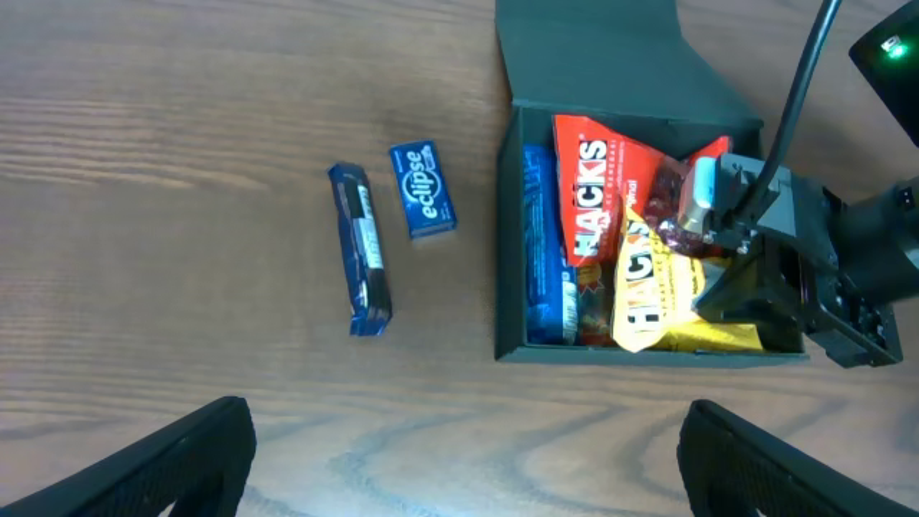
Q: what's the real distance the dark blue bar at column 361, row 247 to the small blue Eclipse box at column 424, row 190
No need to be exact.
A: approx. 71 millimetres
Q: What size is the dark blue bar along its longest edge? No need to be exact.
A: approx. 139 millimetres
Q: What distance is the dark blue bar from the camera at? No need to be exact.
A: approx. 350 millimetres
